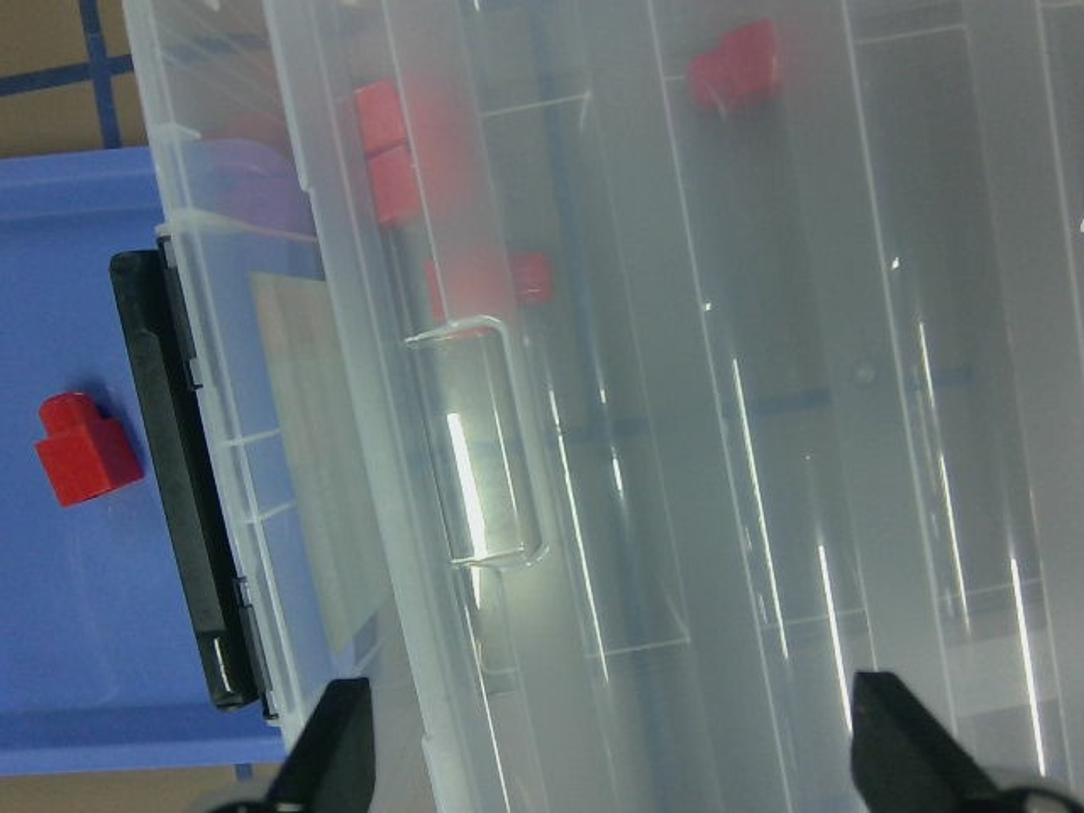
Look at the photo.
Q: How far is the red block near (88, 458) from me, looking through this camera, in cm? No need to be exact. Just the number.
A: 41
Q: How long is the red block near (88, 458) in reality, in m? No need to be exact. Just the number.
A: 0.06
